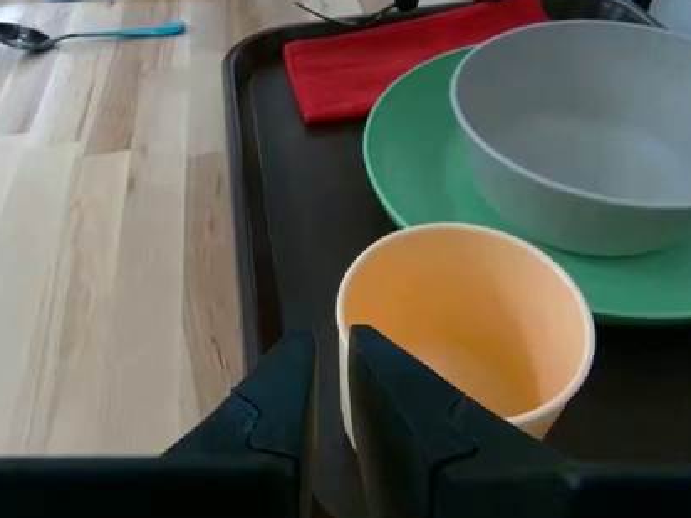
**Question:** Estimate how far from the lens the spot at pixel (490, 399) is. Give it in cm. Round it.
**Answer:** The camera sees the spot at pixel (490, 399) at a depth of 26 cm.

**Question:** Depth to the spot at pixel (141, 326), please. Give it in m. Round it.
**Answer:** Measured from the camera, the spot at pixel (141, 326) is 0.30 m away.

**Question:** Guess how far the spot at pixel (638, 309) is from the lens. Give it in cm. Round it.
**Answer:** Along the camera's viewing axis, the spot at pixel (638, 309) is 29 cm out.

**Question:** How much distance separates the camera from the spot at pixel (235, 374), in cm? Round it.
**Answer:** The depth of the spot at pixel (235, 374) is 28 cm.

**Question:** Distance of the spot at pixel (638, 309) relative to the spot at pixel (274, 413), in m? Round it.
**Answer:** Going straight from the spot at pixel (274, 413) to the spot at pixel (638, 309) covers 0.27 m.

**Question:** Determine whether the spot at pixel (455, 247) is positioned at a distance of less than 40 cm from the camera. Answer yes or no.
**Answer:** yes

